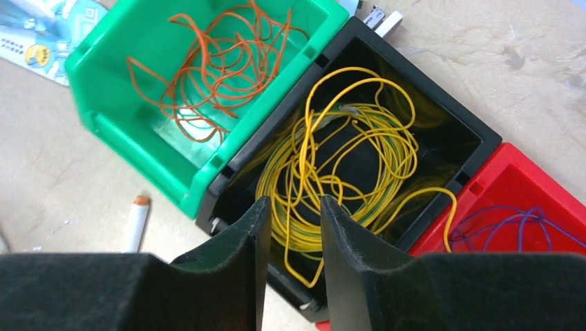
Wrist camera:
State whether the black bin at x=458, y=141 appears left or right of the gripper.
right

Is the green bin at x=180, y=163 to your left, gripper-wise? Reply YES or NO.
YES

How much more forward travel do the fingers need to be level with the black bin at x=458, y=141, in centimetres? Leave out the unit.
6.0

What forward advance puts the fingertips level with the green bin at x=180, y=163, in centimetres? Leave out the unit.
7.6

